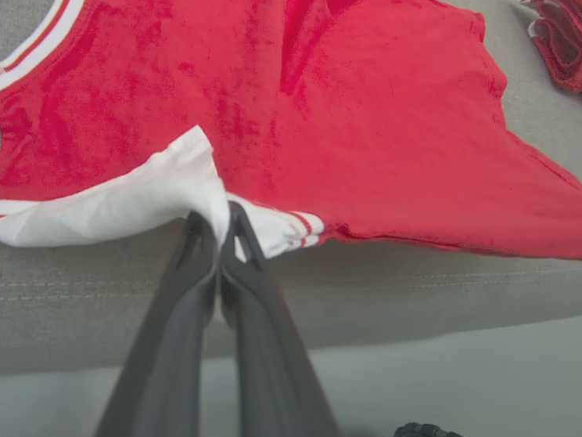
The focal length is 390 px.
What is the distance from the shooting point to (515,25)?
510 mm

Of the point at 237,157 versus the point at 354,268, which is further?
the point at 354,268

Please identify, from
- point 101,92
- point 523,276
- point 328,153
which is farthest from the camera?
point 523,276

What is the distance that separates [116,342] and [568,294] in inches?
17.36

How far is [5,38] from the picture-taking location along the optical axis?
185 mm

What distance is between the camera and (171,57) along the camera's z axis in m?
0.234

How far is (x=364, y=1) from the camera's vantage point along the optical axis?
35.4cm

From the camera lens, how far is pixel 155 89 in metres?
0.222

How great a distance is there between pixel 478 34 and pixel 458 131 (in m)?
0.152

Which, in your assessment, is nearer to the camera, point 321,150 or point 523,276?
point 321,150

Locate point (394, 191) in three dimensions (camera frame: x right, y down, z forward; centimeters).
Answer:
(7.1, -2.0, 28.7)

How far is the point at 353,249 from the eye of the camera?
293 millimetres

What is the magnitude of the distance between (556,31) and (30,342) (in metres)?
0.623

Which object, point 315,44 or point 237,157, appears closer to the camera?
point 237,157

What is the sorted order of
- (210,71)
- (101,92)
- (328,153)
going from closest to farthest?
(101,92) < (210,71) < (328,153)

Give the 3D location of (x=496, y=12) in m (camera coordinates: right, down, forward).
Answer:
(0.248, -0.252, 0.499)

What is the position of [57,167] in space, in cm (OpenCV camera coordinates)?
(-12.6, -2.8, 18.5)

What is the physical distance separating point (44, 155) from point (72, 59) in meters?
0.064

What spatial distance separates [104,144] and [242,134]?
0.085 meters

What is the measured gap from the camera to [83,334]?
201 mm

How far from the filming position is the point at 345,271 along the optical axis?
288 mm

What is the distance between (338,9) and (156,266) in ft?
0.863

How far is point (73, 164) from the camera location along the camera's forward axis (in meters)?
0.189
